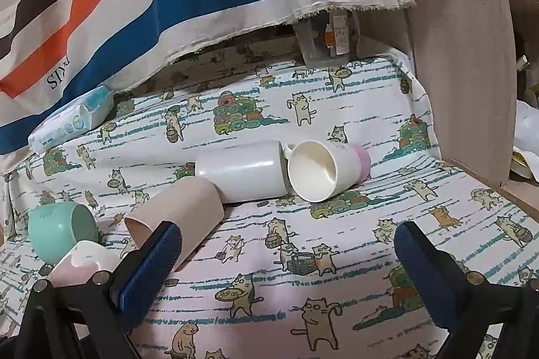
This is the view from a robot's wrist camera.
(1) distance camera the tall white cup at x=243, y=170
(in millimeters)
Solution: 312 mm
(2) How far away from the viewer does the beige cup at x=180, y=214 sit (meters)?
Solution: 0.25 m
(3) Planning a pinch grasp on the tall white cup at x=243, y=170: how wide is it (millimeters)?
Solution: 100 mm
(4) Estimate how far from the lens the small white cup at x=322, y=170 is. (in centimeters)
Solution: 36 cm
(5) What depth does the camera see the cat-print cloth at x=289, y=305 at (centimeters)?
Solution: 18 cm
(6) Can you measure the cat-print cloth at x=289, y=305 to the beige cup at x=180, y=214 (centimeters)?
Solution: 14 cm
